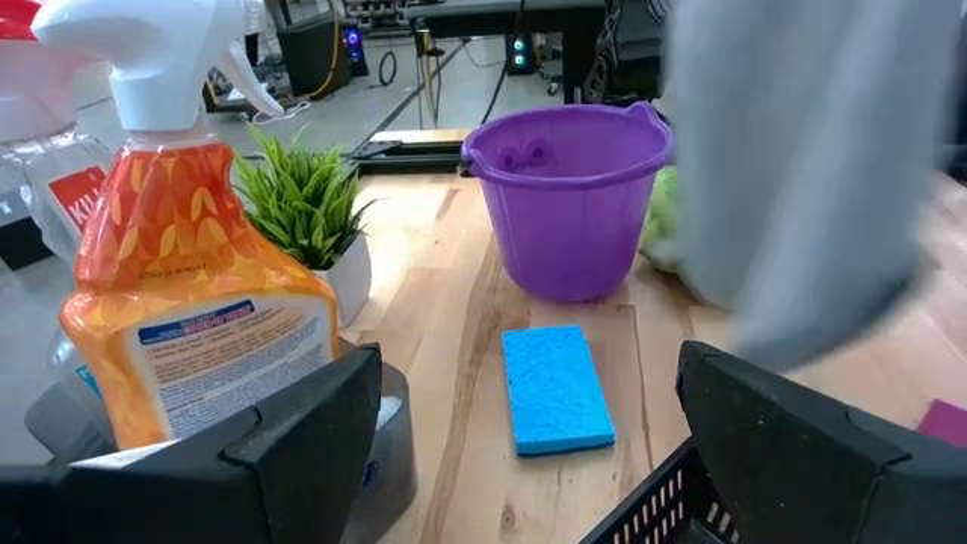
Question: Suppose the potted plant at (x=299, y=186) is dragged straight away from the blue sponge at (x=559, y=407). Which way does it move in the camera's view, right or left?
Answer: left

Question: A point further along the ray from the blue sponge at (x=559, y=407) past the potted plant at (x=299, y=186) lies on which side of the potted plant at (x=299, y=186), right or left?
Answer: left

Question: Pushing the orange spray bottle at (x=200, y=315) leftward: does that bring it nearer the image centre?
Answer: no

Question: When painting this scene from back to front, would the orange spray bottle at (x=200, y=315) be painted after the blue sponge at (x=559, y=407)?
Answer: yes

